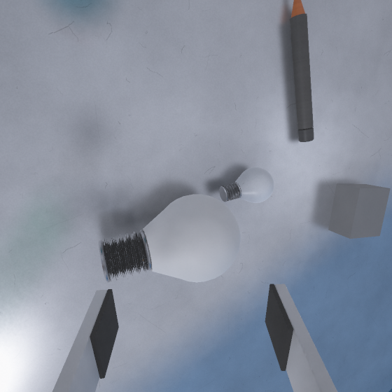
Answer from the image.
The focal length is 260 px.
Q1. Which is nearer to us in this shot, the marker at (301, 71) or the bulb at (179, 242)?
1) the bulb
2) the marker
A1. 1

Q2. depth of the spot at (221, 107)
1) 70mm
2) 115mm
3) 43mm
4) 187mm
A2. 4

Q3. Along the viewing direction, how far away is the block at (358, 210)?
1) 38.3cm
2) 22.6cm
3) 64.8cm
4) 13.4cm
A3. 2

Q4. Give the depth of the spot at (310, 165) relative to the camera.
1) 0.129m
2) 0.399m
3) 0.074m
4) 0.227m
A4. 4

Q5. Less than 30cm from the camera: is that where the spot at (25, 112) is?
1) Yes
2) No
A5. 1

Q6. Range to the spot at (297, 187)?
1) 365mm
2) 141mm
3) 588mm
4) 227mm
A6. 4

